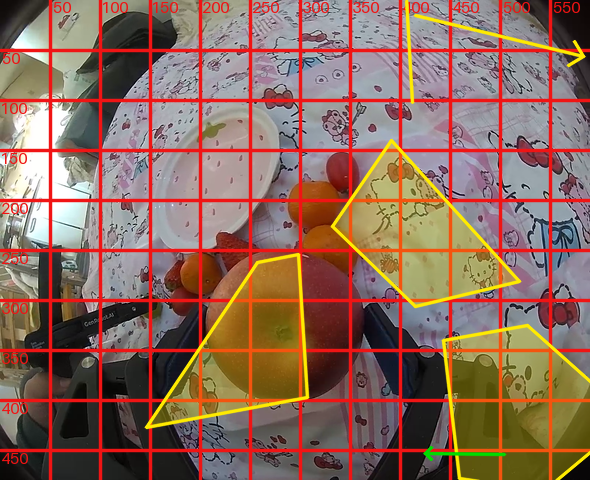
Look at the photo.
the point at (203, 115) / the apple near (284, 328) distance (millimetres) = 346
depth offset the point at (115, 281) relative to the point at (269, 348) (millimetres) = 222
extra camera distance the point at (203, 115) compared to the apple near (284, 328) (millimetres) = 216
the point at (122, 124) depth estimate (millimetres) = 391
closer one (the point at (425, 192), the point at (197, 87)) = point at (425, 192)
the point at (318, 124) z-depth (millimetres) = 220
